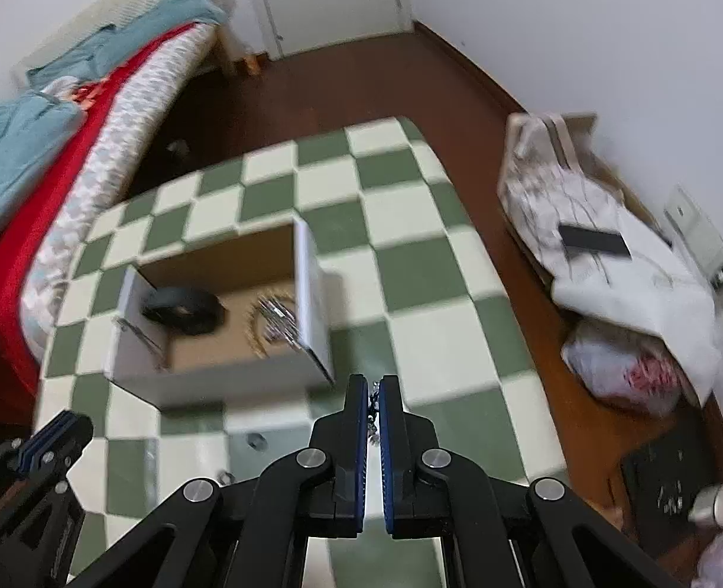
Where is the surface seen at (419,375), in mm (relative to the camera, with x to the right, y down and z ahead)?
(46, 64, 281)

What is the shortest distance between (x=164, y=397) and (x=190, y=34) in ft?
5.540

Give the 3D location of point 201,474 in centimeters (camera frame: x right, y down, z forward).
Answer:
(-13.6, 15.2, 26.0)

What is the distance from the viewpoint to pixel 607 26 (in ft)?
1.716

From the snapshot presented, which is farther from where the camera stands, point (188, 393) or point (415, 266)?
point (415, 266)

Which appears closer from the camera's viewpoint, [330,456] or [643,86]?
[330,456]

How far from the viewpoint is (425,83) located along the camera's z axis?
57.12 inches

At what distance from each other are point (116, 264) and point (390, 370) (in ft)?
1.321

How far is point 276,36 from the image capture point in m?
1.823

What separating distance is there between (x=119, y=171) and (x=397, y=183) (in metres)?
0.653

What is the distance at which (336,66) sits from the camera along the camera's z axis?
170.4 cm

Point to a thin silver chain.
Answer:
(373,420)

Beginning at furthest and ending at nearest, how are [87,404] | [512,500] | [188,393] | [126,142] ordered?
[126,142]
[87,404]
[188,393]
[512,500]

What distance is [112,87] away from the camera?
0.877m

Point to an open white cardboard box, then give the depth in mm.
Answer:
(310, 280), 277 mm

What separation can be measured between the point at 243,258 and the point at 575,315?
0.740 metres

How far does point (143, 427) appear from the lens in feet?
0.950

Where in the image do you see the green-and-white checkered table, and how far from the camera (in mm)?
(421,275), 333 mm

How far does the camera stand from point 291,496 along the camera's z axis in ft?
0.200

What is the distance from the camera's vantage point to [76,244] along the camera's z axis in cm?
51.1
